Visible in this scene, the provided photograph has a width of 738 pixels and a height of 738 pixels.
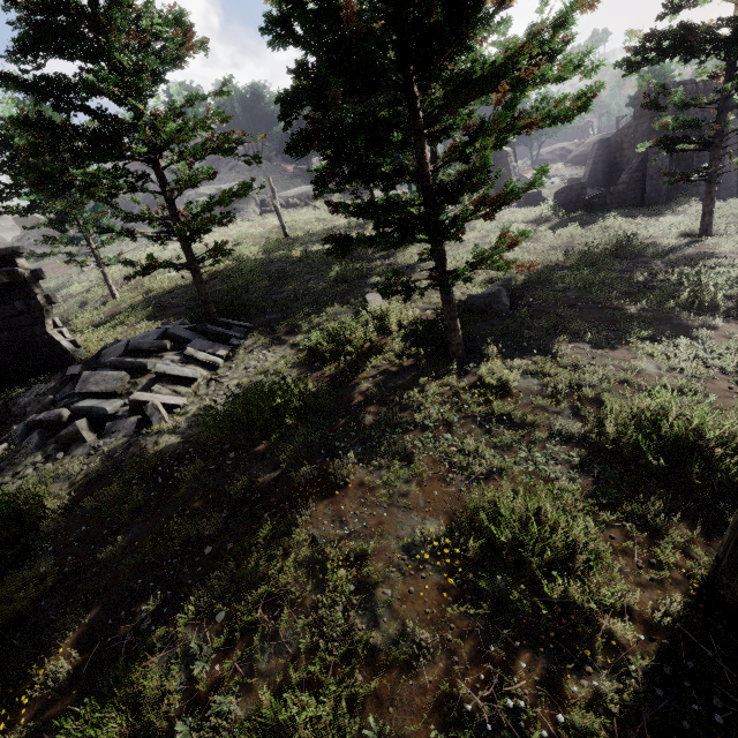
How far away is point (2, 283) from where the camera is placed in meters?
11.7

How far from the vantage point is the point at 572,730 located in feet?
10.3

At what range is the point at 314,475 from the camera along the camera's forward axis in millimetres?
6145

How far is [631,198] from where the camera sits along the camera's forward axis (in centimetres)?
2177

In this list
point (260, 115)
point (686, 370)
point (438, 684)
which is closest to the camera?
point (438, 684)

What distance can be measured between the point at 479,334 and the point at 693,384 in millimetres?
4279

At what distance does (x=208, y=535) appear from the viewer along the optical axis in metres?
5.73

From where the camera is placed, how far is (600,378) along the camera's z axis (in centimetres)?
712

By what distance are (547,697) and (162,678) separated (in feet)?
13.4

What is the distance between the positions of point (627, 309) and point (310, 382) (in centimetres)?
870

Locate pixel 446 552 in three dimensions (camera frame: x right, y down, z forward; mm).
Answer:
(949, 2243, 4500)

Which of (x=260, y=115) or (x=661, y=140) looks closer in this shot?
(x=661, y=140)

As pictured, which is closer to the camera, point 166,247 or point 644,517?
point 644,517

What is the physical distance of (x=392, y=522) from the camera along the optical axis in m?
5.09

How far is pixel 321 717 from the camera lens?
3.56m

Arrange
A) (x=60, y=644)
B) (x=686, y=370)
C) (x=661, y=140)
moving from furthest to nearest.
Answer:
(x=661, y=140) > (x=686, y=370) > (x=60, y=644)

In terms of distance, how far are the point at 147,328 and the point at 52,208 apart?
6.47 meters

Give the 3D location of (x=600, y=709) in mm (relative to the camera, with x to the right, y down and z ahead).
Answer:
(2022, 2980, 3227)

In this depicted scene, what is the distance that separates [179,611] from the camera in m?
4.85

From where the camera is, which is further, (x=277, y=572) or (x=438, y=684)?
(x=277, y=572)

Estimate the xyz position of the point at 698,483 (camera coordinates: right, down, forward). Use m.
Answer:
(4.34, 1.51, 4.87)

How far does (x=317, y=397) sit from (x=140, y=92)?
982 centimetres

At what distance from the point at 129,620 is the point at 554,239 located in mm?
19690
